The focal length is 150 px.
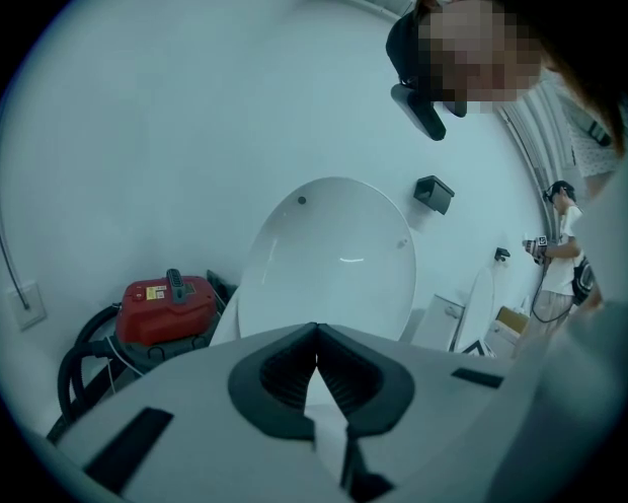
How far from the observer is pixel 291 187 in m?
0.57

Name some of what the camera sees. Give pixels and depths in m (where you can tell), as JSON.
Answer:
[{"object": "red vacuum", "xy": [166, 304]}, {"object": "raised lid", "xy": [333, 256], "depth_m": 0.302}, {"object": "person", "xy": [562, 245]}]

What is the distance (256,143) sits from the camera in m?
0.52

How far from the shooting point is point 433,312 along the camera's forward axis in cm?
60.6

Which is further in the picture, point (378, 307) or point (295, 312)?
point (378, 307)

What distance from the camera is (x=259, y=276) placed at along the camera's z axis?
0.26 metres

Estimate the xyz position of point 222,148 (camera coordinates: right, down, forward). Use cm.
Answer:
(-37.9, -42.4, 50.6)

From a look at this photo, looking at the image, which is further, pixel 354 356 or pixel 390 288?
pixel 390 288

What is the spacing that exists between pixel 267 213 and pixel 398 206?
0.58 meters

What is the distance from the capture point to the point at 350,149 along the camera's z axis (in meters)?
0.57

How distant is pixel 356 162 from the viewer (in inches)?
22.86

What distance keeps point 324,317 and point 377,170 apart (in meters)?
0.63

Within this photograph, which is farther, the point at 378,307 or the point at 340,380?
the point at 378,307

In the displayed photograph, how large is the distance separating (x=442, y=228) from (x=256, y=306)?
0.94 metres

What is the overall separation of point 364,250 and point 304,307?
170mm

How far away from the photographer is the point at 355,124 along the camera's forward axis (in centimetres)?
54.2

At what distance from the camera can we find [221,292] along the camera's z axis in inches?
20.36

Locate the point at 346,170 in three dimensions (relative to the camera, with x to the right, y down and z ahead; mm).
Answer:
(136, -336, 585)
